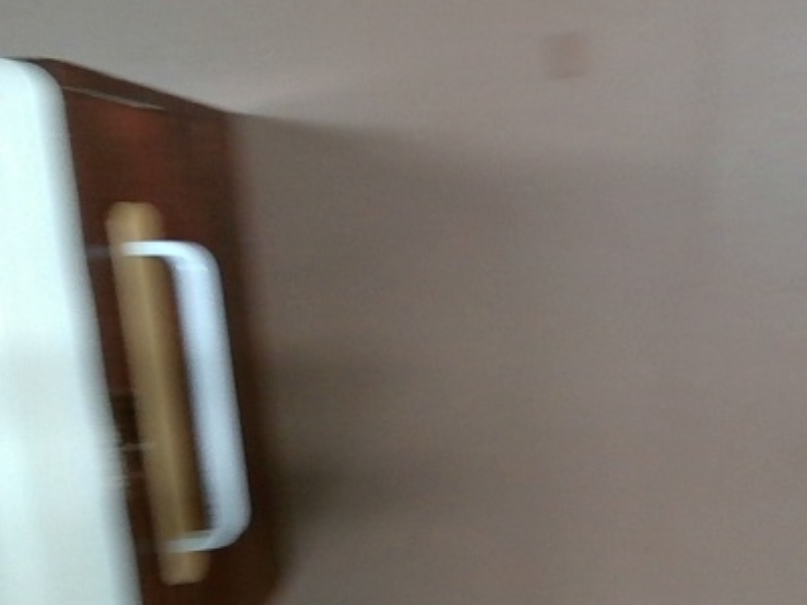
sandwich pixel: Can't see any sandwich
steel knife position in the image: Steel knife not found
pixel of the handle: (214, 378)
